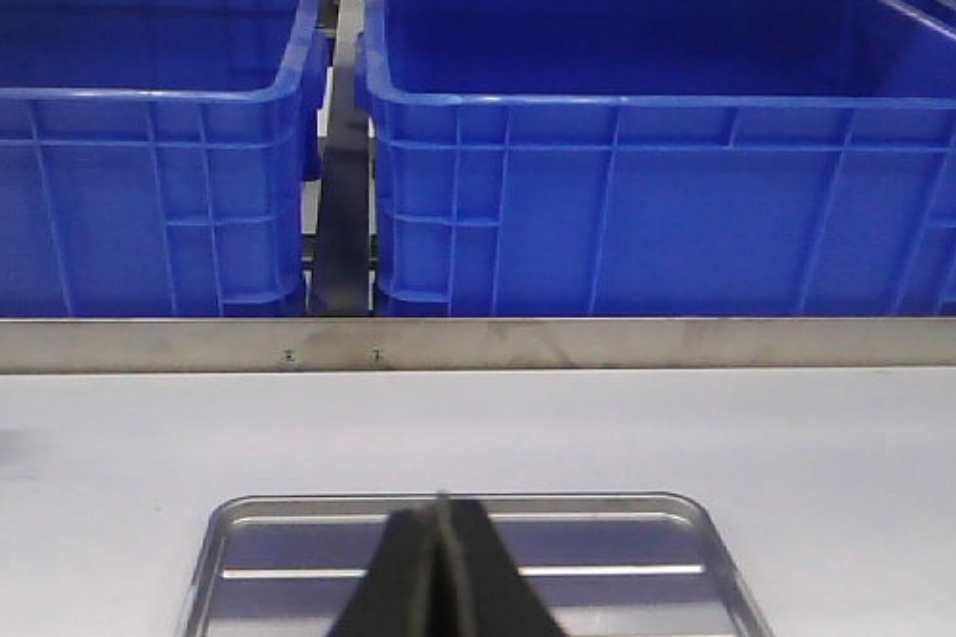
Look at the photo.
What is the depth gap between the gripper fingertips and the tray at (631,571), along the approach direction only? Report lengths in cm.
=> about 25.0 centimeters
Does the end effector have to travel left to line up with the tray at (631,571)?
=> no
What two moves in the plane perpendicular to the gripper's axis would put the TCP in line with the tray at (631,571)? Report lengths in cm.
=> 9.0 centimeters to the right, 17.9 centimeters down
